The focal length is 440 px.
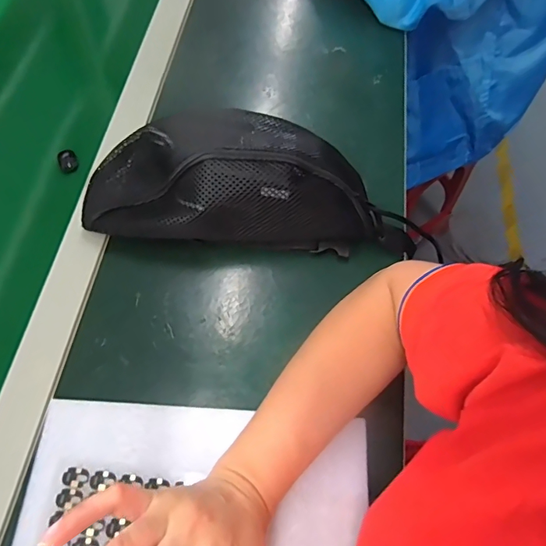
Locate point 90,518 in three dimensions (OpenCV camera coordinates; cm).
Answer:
(-9.8, 13.1, 23.8)

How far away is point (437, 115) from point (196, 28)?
17.50 inches

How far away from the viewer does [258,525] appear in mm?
283

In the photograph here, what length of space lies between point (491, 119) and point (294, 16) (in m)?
0.399

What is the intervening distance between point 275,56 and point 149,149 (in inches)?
14.42

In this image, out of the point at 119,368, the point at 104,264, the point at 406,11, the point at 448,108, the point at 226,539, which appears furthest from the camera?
the point at 448,108

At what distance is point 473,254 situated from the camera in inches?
49.64

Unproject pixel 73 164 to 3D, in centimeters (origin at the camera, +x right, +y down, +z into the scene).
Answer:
(-21.9, -12.0, 48.8)

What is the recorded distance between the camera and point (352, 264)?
0.450 metres

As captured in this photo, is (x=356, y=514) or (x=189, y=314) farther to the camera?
(x=189, y=314)

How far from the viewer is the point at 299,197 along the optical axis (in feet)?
1.390

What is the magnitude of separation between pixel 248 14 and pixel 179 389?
0.580 m

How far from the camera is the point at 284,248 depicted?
441 mm

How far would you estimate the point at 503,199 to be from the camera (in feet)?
4.729

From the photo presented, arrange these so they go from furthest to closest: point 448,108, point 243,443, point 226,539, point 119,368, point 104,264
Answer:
point 448,108 > point 104,264 > point 119,368 > point 243,443 > point 226,539

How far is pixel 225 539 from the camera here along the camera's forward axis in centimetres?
24.5

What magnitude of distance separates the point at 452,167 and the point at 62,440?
817mm

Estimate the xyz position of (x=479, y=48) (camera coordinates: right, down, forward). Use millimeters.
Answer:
(347, -378, 748)

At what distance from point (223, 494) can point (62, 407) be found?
0.160m

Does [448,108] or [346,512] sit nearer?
[346,512]

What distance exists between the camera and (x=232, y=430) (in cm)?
36.2

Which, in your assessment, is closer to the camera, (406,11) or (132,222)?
(132,222)

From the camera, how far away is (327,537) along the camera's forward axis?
333mm
